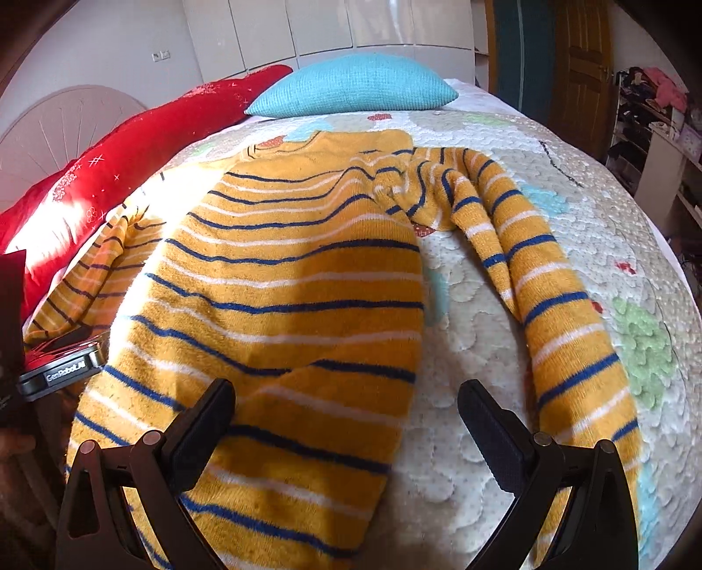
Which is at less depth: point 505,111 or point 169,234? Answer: Point 169,234
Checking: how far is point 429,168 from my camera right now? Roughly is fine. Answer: 199 mm
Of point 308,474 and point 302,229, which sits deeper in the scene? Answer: Point 302,229
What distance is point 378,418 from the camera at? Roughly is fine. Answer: 105 mm
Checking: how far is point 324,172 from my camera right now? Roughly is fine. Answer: 263 mm
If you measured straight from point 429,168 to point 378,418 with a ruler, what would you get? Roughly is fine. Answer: 195 mm
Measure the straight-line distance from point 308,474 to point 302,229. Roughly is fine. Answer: 168 mm
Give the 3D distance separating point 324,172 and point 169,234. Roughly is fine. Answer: 169 mm
